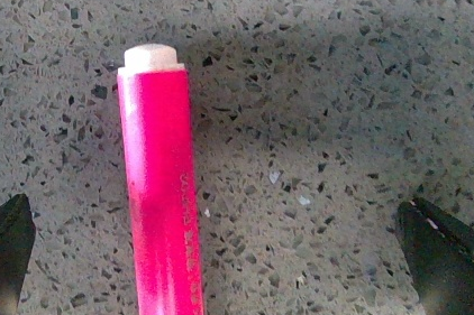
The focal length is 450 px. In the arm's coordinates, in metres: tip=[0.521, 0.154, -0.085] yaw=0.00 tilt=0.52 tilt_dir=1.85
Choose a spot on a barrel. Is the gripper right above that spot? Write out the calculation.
Barrel: at (161, 227)
Where the gripper would land: (206, 209)
Offset right in the picture: about -0.009 m
Offset up in the picture: about -0.003 m
Picture right, in the arm's axes = (cos(yaw), sin(yaw)) = (cos(0.00), sin(0.00)) = (1.000, 0.000)
Picture up, in the arm's axes = (-sin(yaw), cos(yaw)) = (0.000, 1.000)
Move = offset right * picture right + offset up * picture up = -0.009 * (1.000, 0.000) + (-0.003) * (0.000, 1.000) = (-0.009, -0.003) m
New position = tip + move = (0.521, 0.154) + (-0.009, -0.003) = (0.512, 0.151) m
Length of the move = sqrt((-0.009)^2 + (-0.003)^2) = 0.009 m
Lined up (within 0.02 m)? 0.009 < 0.02, so yes
